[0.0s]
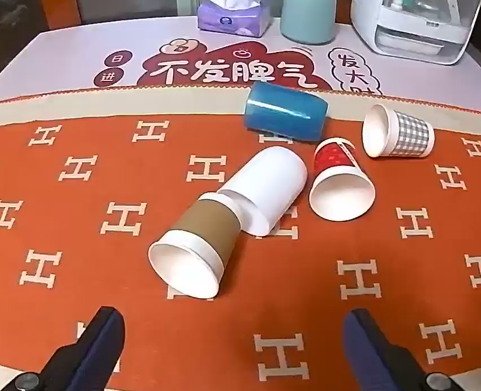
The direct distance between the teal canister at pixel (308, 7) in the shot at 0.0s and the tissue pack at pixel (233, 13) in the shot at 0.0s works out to 0.156 m.
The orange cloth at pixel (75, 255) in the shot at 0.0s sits 0.360 m from the camera.
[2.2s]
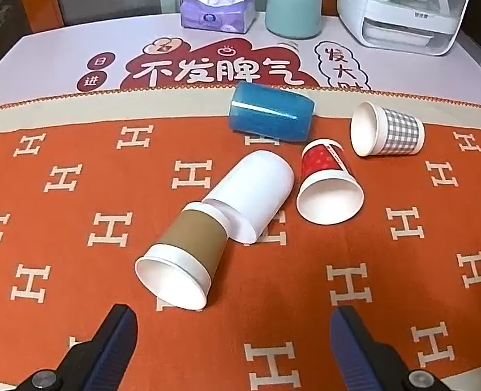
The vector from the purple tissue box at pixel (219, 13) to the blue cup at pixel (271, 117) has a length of 0.346 m.
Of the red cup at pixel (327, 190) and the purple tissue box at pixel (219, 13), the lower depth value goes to the red cup.
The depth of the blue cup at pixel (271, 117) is 0.441 m.
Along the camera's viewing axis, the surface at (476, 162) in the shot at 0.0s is 0.480 m out.
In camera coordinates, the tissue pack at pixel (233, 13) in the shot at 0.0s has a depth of 0.660 m.
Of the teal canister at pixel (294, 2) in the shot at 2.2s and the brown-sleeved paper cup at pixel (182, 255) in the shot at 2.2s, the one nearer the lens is the brown-sleeved paper cup.
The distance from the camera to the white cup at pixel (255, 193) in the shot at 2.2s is 0.355 m.
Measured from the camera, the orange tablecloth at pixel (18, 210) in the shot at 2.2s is 0.397 m away.
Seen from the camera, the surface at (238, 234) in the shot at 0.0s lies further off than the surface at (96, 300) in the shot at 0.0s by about 0.057 m.
